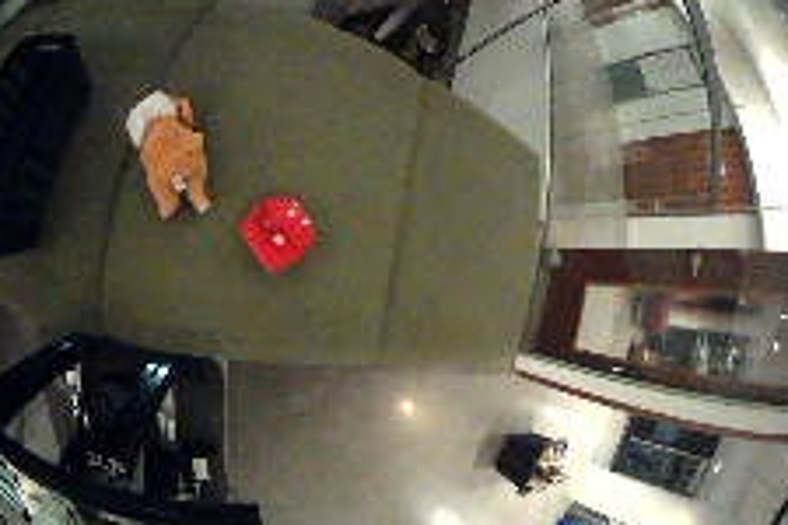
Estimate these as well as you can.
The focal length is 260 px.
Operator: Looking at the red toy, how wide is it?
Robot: 10.0 centimetres
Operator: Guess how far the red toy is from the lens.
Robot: 39.9 centimetres
